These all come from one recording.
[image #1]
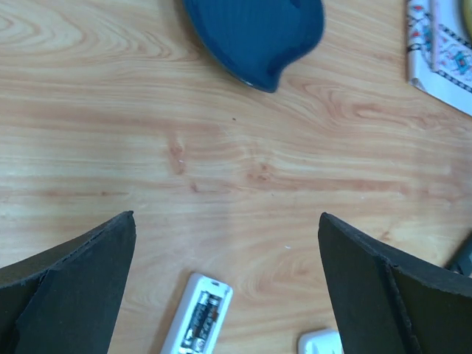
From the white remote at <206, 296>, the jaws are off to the right as seen in the photo.
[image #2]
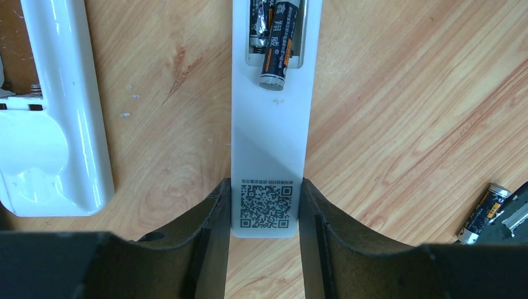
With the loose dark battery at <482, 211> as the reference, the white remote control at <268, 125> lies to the left in the picture.
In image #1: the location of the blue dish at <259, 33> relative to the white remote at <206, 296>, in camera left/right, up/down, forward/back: 4.8 cm right, 24.2 cm up and 5.2 cm forward
